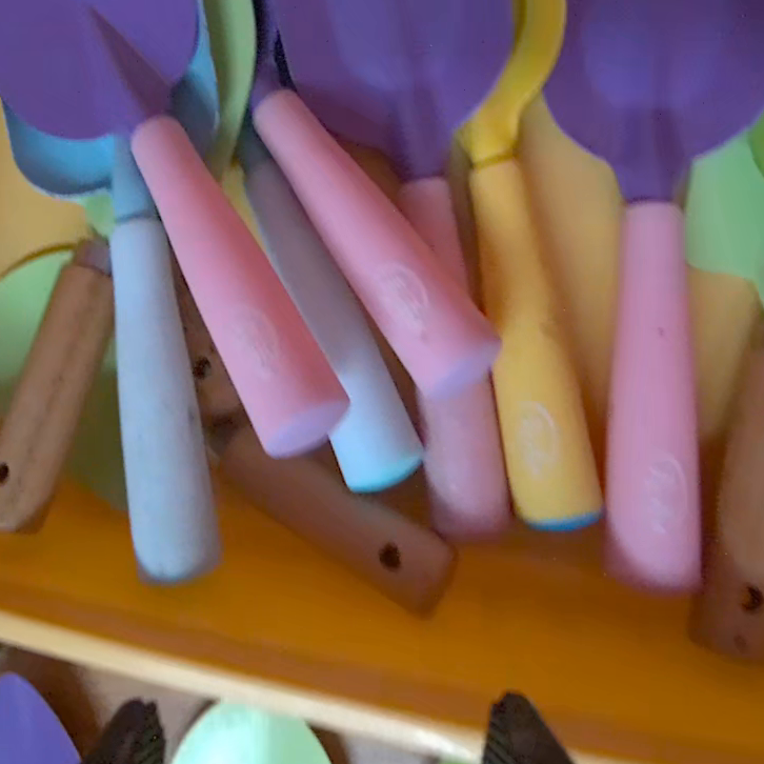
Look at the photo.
The pink handle at <294, 396> — real length (centimeters)? Reply in plain English.
It comes to about 10.3 cm.
Planning a pinch grasp: is the pink handle at <294, 396> narrower than the 1 cm finger gap?
nope
Give the depth of the pink handle at <294, 396> relative to the camera. Measure in centimeters. Reply in plain English.
About 17.7 cm.
Measure how far the pink handle at <294, 396> and the wooden handle at <41, 422> are from each other. Measure in centimeters. Reply in plain English.
Around 9.2 cm, point to point.
